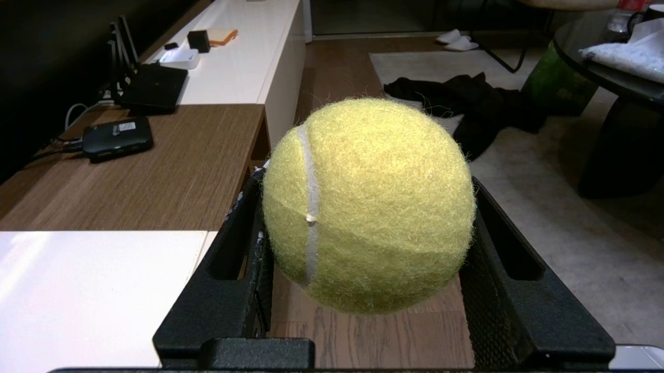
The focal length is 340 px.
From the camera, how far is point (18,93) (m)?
0.600 m.
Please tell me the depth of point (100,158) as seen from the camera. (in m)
0.564 m.
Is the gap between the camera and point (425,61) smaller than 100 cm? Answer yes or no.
No.
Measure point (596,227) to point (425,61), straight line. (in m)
1.319 m.
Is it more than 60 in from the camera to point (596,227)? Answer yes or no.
No.
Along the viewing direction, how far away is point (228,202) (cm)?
49.5 cm.
